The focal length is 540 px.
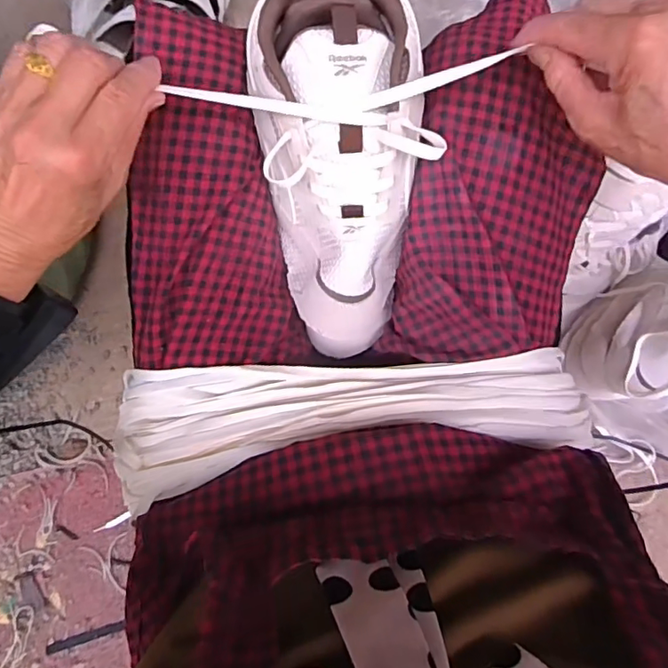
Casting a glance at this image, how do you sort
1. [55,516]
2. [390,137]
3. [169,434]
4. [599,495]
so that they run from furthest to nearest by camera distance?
[55,516], [169,434], [390,137], [599,495]

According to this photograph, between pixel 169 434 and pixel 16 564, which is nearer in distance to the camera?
pixel 169 434

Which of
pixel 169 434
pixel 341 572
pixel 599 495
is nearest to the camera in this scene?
pixel 341 572

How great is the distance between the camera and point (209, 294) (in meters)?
0.383

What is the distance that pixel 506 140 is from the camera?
366 millimetres

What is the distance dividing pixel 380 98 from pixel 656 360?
51.0 centimetres

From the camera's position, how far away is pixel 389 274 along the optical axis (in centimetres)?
42.5

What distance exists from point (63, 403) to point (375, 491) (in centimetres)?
63.9

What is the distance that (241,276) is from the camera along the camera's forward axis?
392 mm

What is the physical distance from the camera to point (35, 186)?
10.81 inches

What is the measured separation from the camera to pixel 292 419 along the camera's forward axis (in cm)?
37.0

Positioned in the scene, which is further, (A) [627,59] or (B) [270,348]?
(B) [270,348]

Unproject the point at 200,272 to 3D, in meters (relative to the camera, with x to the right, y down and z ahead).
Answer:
(-0.093, -0.043, 0.377)

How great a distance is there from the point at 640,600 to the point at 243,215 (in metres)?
0.322

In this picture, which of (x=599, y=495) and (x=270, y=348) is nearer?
(x=599, y=495)

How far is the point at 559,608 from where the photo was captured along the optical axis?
23.9cm

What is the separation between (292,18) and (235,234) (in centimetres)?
15.5

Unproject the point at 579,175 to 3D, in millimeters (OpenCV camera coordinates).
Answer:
(175, -113, 386)

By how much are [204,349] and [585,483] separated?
0.864 ft

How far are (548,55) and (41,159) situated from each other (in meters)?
0.280

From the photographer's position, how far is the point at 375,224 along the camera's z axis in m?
0.374

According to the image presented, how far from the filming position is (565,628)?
231 millimetres

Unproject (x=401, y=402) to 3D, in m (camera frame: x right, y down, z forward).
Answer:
(0.046, 0.047, 0.372)
